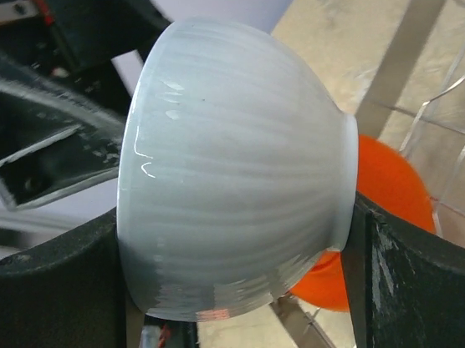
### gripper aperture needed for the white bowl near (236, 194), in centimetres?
Something like 6.9 centimetres.

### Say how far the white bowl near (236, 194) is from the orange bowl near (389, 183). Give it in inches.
Around 5.3 inches.

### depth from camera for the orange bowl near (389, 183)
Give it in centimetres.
It's about 20.4 centimetres away.

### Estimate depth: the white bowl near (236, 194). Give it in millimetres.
Estimated at 95 millimetres.

